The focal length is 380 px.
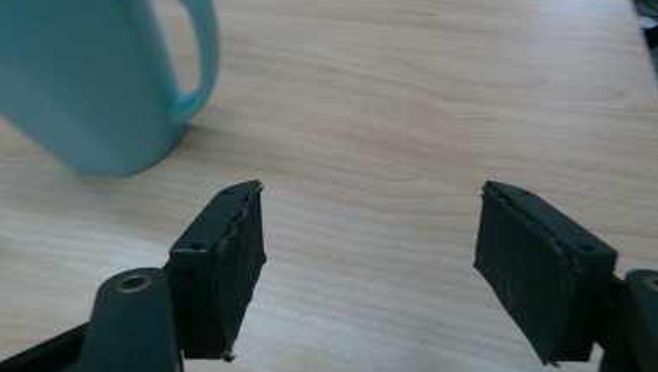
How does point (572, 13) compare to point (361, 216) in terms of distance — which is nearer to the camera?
point (361, 216)

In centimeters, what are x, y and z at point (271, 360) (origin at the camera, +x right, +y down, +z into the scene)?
(-2.2, 6.6, 14.3)

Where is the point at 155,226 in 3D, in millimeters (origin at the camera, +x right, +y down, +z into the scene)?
(-83, 19, 182)

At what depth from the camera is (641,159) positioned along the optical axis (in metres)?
0.19

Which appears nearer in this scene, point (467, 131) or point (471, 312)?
point (471, 312)

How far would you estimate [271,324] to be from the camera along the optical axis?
5.96 inches

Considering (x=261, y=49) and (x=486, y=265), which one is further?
(x=261, y=49)

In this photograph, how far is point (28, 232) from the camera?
7.27 inches

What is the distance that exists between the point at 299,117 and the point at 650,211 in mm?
180

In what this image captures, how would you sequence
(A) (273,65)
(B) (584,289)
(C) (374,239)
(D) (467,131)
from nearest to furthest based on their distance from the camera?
(B) (584,289)
(C) (374,239)
(D) (467,131)
(A) (273,65)

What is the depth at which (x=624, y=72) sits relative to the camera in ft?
0.74

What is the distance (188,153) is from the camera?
0.21 metres

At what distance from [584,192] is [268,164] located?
15.7 centimetres

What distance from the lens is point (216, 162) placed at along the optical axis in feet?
0.66

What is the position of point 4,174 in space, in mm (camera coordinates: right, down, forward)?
(-176, -6, 207)

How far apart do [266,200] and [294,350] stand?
0.07 metres

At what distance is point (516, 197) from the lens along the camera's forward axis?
0.287 ft

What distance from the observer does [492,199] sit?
0.303 ft

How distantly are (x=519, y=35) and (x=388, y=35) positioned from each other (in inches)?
3.54

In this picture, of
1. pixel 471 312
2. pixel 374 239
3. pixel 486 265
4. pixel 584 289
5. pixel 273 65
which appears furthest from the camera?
pixel 273 65

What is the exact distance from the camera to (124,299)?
6.2cm

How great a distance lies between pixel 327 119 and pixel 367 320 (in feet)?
0.38

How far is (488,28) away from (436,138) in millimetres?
115
